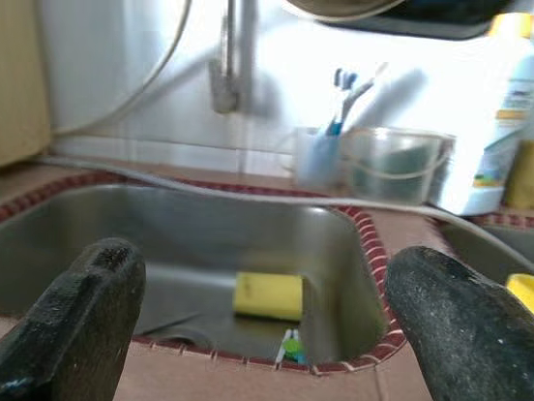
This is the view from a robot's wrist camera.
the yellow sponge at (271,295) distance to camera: 0.533 m
